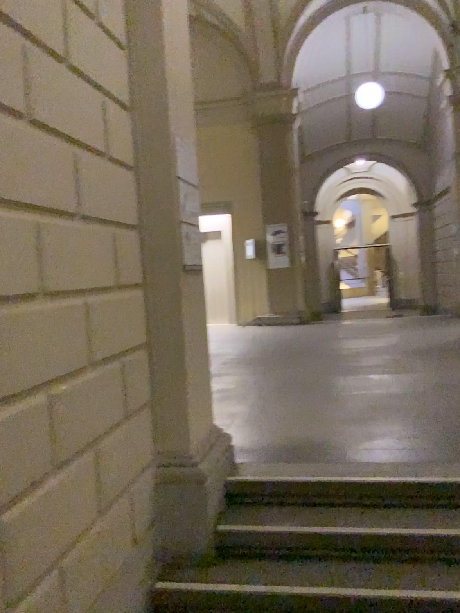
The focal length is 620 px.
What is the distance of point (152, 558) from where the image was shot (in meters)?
2.92

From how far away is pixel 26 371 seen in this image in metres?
1.88

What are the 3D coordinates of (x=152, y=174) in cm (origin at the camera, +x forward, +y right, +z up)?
(310, -39, 66)

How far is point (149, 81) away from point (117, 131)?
459mm

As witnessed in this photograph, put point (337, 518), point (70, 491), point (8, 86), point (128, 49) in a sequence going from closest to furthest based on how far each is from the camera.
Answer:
point (8, 86) < point (70, 491) < point (128, 49) < point (337, 518)

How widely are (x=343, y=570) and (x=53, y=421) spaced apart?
1.59 m

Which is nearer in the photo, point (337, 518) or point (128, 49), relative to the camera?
point (128, 49)

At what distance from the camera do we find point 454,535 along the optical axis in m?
2.92

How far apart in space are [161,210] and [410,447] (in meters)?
2.04

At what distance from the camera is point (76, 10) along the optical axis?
7.78 feet

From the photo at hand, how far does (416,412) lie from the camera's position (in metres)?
4.43

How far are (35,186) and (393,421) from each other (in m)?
3.12

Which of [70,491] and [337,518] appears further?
[337,518]

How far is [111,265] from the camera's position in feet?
8.72

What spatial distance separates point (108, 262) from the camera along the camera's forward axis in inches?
103

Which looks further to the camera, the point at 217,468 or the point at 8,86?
the point at 217,468

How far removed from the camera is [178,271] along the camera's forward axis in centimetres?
322

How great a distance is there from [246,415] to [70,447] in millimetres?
2664

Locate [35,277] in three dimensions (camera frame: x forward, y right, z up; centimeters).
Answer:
(196, -61, 9)

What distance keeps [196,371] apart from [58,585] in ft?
4.71

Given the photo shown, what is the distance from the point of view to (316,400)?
195 inches

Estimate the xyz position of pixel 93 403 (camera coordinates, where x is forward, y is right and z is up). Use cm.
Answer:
(240, -52, -37)

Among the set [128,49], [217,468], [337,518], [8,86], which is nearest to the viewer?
[8,86]
